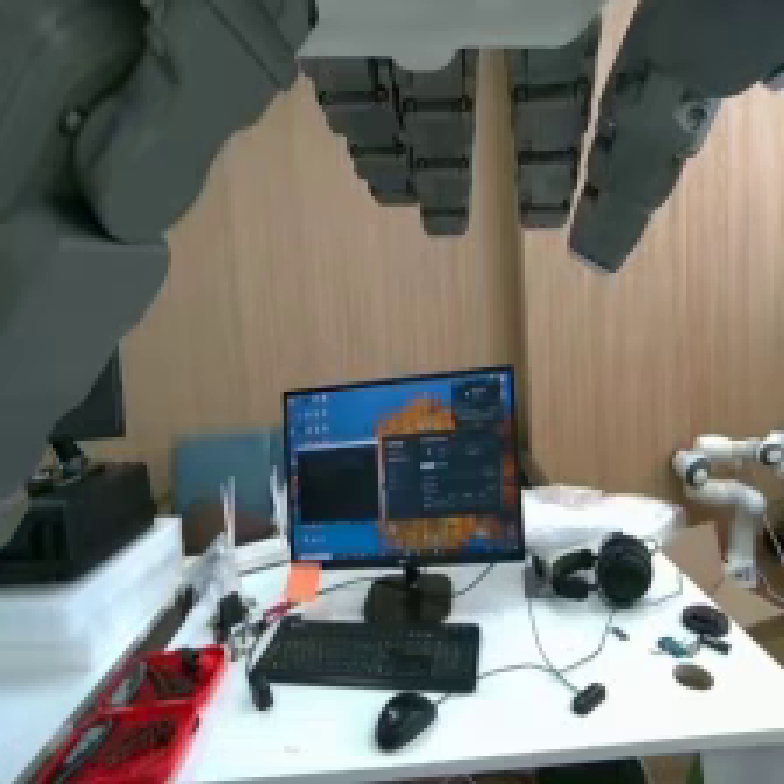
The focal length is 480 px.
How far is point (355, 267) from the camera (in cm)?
276.4
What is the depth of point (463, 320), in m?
2.763
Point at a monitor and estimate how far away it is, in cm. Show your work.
Location: (411, 474)
Opposite edges: (288, 488), (518, 473)
Size in pixels = √((518 - 288)² + (488 - 473)²) = 230 px
Actual size ≈ 53.7 cm
Distance = focal length · actual size / size in pixels = 480 · 53.7 / 230 = 112.1 cm
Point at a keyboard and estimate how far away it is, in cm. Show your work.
Location: (418, 656)
Opposite edges: (268, 650), (478, 659)
Size in pixels = √((478 - 268)² + (659 - 650)²) = 210 px
Actual size ≈ 43.2 cm
Distance = focal length · actual size / size in pixels = 480 · 43.2 / 210 = 98.7 cm
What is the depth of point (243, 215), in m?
2.777
